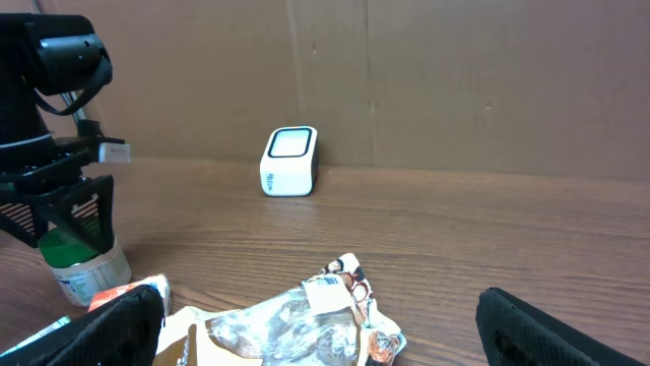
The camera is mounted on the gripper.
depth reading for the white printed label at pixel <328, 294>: 309mm.
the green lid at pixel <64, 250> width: 44mm.
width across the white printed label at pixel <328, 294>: 37mm.
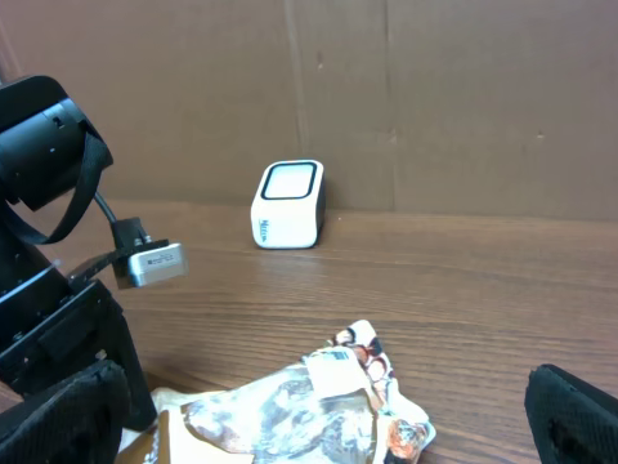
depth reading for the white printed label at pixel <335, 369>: 313mm.
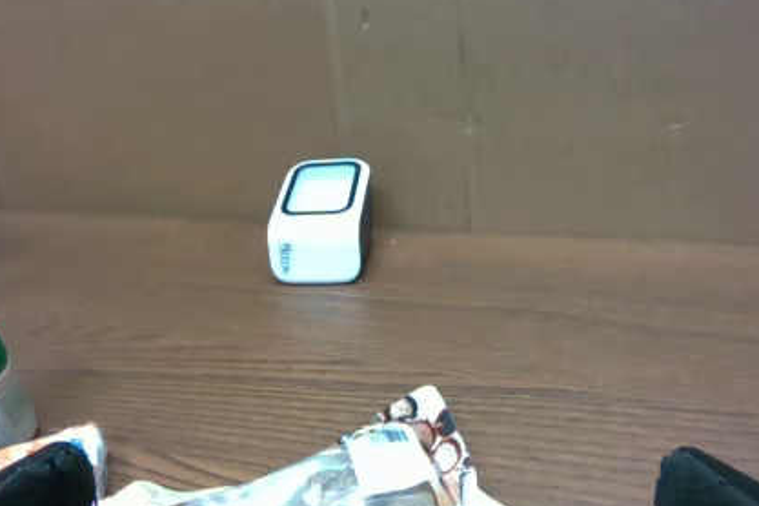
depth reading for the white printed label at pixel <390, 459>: 309mm.
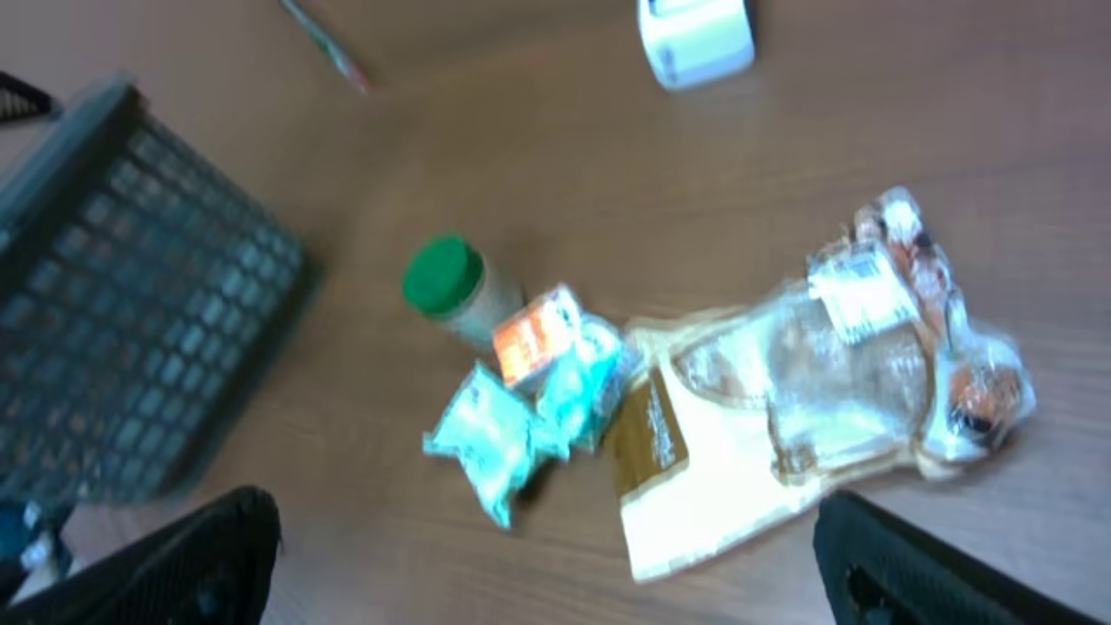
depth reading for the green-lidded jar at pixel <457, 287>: 421mm.
